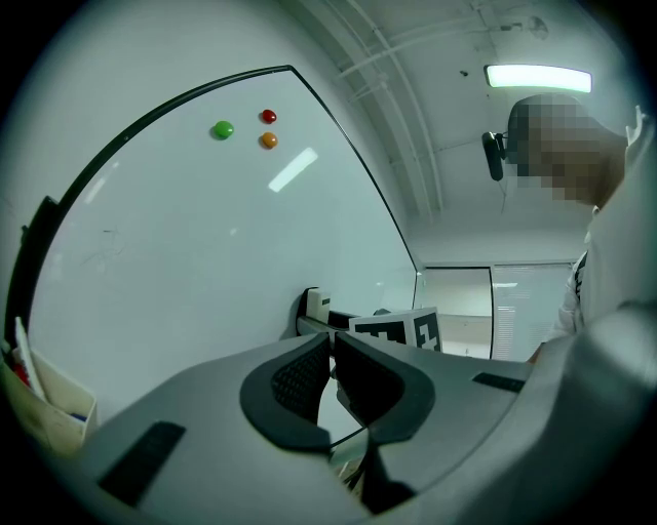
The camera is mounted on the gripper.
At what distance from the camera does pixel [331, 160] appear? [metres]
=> Roughly 0.351m.
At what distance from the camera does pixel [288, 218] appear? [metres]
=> Roughly 0.259m.
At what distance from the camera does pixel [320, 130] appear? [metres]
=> Roughly 0.328m.
